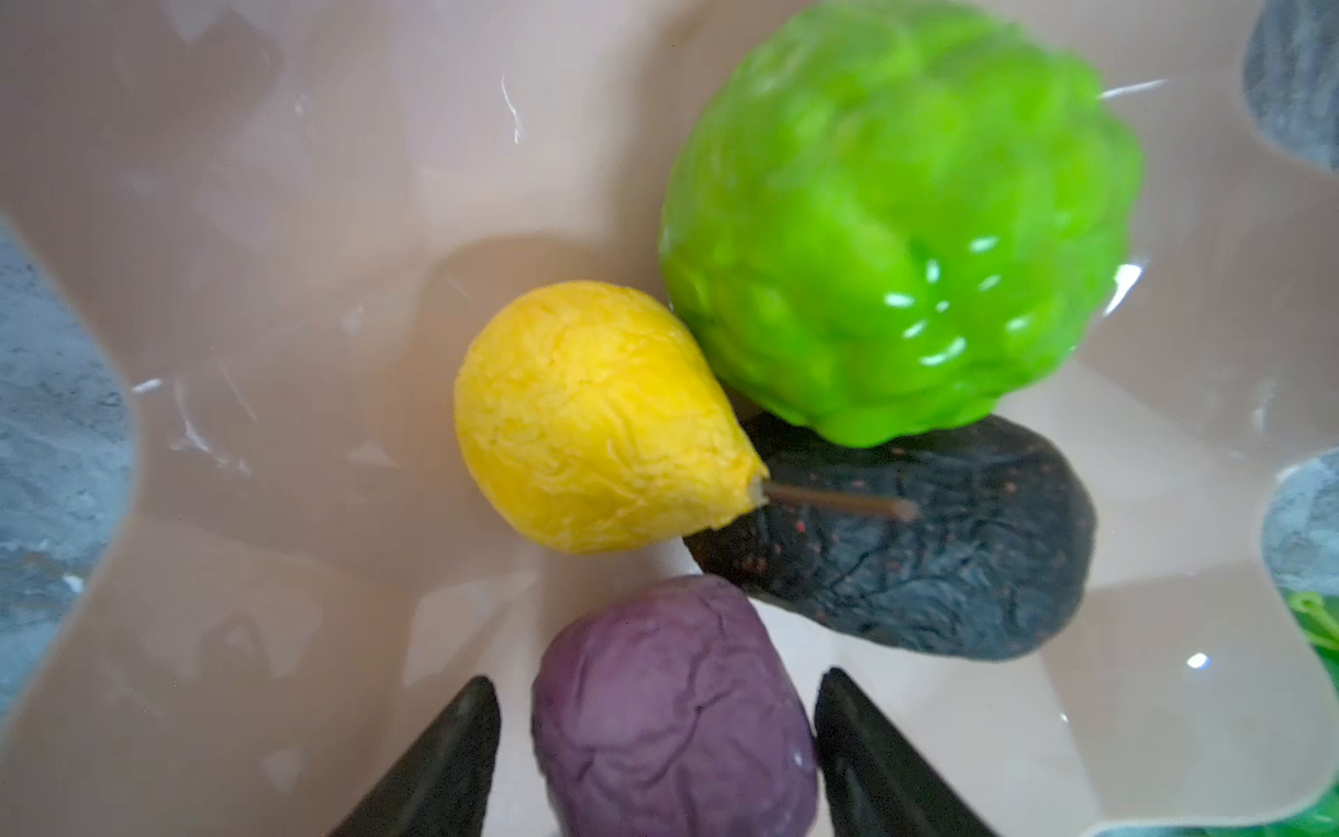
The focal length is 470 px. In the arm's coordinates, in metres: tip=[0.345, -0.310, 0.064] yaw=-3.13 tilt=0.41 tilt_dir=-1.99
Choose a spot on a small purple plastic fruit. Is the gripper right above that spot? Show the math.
Small purple plastic fruit: at (674, 724)
Going straight down, the gripper lands at: (652, 703)
Gap right in the image ~ 0.000 m
Gap up in the image ~ 0.009 m (measured in the arm's xy plane; from this camera angle, the point appears below the landing spot)
Image right, in the arm's axes = (cos(yaw), sin(yaw)) = (cos(-3.13), sin(-3.13)) = (-1.000, -0.012)
Image up, in the arm's axes = (-sin(yaw), cos(yaw)) = (0.012, -1.000)
Move = gap right * image right + gap up * image up = 0.000 * (-1.000, -0.012) + 0.009 * (0.012, -1.000) = (0.000, -0.009) m
New position = tip + move = (0.345, -0.310) + (0.000, -0.009) = (0.345, -0.319) m
Length of the move = sqrt(0.000**2 + (-0.009)**2) = 0.009 m
Lined up (within 0.02 m)? 0.009 < 0.02, so yes
